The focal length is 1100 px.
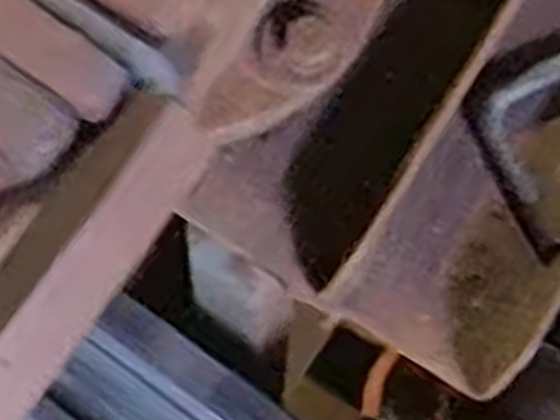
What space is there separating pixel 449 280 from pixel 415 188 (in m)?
0.041

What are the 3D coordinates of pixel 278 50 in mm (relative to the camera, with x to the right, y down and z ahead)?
(-1, -65, 454)

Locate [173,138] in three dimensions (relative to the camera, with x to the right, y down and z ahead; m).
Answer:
(-0.025, -0.017, 0.262)

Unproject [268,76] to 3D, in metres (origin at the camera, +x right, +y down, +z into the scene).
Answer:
(-0.005, -0.054, 0.451)

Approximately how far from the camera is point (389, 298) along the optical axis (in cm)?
45.9

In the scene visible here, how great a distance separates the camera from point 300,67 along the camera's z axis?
17.80 inches

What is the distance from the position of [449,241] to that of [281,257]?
72mm

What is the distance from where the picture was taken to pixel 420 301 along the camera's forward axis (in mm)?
463

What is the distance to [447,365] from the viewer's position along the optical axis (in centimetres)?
46.1

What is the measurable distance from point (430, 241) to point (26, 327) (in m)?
0.253

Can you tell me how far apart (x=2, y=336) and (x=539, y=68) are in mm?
315

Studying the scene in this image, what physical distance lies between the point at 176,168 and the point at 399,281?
0.214m

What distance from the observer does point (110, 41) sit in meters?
0.269

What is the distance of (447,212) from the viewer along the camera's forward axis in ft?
1.550

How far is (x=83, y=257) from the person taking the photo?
0.252 metres

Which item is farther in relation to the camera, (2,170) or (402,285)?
(402,285)

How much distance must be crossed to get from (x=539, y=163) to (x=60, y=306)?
0.293 m

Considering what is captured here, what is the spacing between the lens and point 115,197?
0.835ft

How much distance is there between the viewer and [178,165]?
0.264 meters

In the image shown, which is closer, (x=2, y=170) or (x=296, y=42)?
(x=2, y=170)
